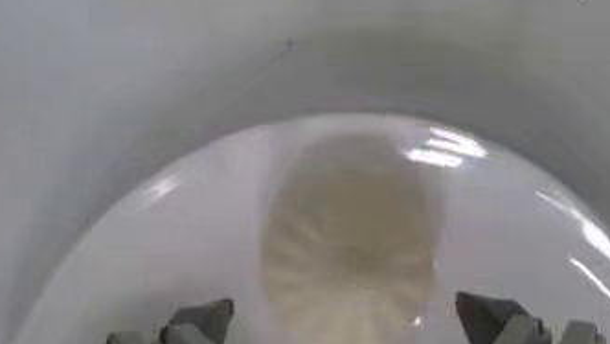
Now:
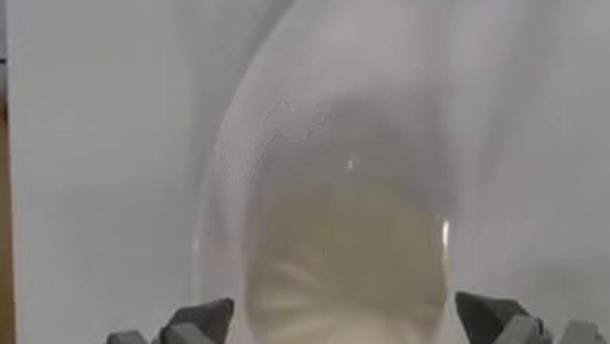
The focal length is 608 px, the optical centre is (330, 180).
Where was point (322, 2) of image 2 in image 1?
[132, 211]
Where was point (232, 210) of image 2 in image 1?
out of view
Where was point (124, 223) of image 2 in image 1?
out of view
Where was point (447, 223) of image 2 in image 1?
out of view
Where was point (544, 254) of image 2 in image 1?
out of view
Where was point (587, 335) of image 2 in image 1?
on the gripper
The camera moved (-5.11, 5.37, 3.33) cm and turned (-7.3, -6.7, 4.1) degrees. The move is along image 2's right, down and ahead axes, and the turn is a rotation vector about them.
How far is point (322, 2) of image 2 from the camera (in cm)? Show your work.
Match in image 1: (132, 211)
Lens distortion: small
Corrected for the turn = (132, 211) rotated by (7.3, 6.7, -4.1) degrees = (208, 145)
Shift in y = 145 - 2 = 143 px
Pixels from centre = 145 - 180 = -35 px
Depth = (focal length * move down - pixels from centre * move ahead) / shift = (608 * 5.37 - (-35) * 3.33) / 143 = (3264.96 - (-116.55)) / 143 = 3381.51 / 143 = 23.6 cm
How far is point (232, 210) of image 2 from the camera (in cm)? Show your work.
Match in image 1: out of view, so can't triangulate
Depth by eye ~ 24.8 cm
